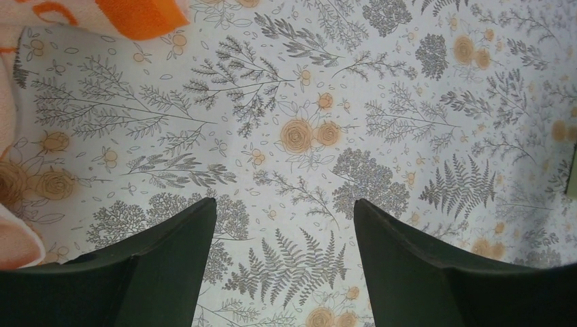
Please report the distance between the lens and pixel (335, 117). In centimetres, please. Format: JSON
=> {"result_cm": 35.7}
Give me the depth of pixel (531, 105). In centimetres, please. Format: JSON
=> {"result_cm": 48.3}
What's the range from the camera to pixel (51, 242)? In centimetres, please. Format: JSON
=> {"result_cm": 26.6}
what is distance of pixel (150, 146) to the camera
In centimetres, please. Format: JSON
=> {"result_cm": 28.9}
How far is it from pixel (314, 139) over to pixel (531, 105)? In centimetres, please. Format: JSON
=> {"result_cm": 40.4}
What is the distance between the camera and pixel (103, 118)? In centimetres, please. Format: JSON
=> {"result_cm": 27.2}
